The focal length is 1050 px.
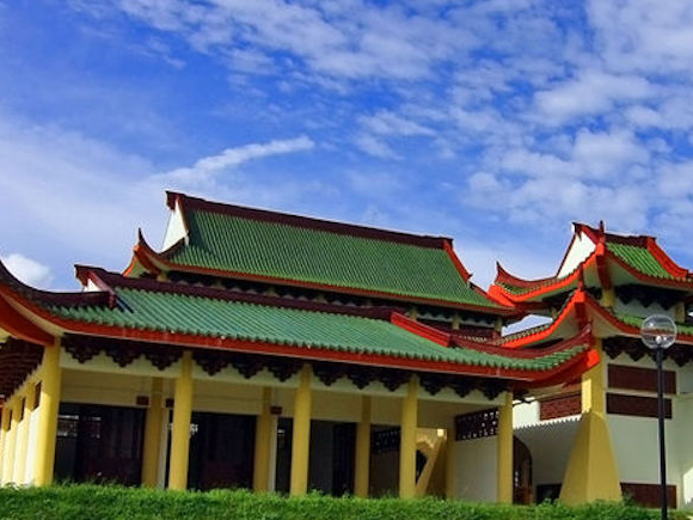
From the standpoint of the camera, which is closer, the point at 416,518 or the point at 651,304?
the point at 416,518

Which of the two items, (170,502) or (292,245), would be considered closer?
(170,502)

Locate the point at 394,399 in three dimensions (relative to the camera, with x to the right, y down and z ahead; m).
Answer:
(1.06, 3.06, 22.79)

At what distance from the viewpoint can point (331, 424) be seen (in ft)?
79.7

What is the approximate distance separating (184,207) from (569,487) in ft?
44.0

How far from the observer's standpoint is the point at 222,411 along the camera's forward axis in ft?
73.4

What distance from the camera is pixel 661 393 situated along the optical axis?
429 inches

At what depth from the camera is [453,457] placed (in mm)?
23907

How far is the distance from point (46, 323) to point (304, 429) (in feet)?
16.6

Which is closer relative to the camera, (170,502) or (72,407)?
(170,502)

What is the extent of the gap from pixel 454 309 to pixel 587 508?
12206mm

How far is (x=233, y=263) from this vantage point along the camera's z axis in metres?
28.5

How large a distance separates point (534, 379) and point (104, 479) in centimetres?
912

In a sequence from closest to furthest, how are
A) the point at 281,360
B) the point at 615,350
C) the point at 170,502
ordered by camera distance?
the point at 170,502, the point at 281,360, the point at 615,350

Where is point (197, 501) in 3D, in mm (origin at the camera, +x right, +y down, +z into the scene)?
(-2283, 3733, 16298)

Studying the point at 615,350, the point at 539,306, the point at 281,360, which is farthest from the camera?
the point at 539,306

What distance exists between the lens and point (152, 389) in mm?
21082

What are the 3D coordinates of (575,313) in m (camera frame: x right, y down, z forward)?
(5.25, 1.23, 23.64)

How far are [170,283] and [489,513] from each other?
8.42m

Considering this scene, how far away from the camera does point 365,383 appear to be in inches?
818

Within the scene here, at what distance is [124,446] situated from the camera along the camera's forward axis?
22.5 m

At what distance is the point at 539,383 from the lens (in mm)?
21246

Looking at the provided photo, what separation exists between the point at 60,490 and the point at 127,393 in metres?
6.05
